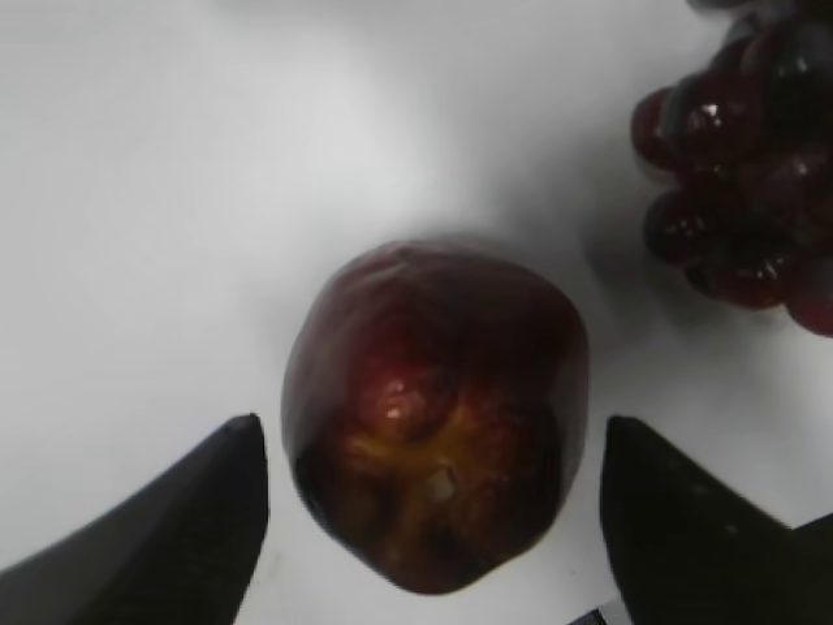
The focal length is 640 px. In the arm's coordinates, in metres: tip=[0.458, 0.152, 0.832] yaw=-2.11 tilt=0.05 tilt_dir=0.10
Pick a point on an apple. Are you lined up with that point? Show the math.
Apple: pixel (435, 412)
Going straight down, the gripper lands at: (428, 460)
Gap right in the image ~ 0.002 m
Gap up in the image ~ 0.013 m
Image right, in the arm's axes = (cos(yaw), sin(yaw)) = (cos(-2.11), sin(-2.11)) = (-0.513, -0.858)
Image up, in the arm's axes = (-sin(yaw), cos(yaw)) = (0.858, -0.513)
Move = gap right * image right + gap up * image up = 0.002 * (-0.513, -0.858) + 0.013 * (0.858, -0.513) = (0.010, -0.008) m
Goal = tip + move = (0.458, 0.152) + (0.010, -0.008) = (0.468, 0.144) m
Length of the move = sqrt(0.010**2 + (-0.008)**2) = 0.013 m
Lined up (within 0.02 m)? 0.013 < 0.02, so yes
